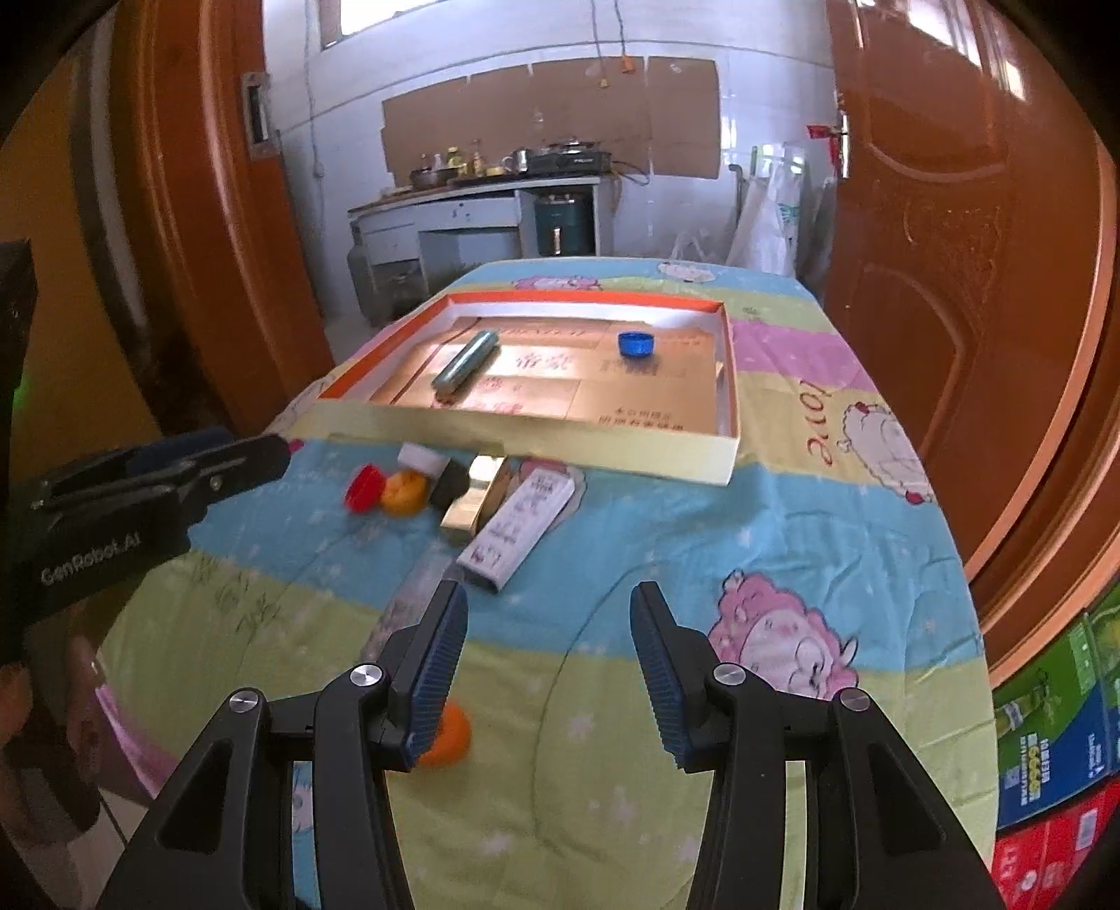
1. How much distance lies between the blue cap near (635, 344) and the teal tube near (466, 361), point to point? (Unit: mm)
Approximately 140 mm.
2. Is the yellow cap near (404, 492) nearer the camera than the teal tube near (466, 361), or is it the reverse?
Should be the yellow cap.
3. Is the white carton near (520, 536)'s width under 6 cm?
yes
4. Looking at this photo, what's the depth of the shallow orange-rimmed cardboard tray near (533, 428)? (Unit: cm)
It's 25.2 cm away.
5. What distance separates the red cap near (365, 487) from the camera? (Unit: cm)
The depth is 24.2 cm.
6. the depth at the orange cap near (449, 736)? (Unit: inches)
Roughly 5.4 in from the viewpoint.
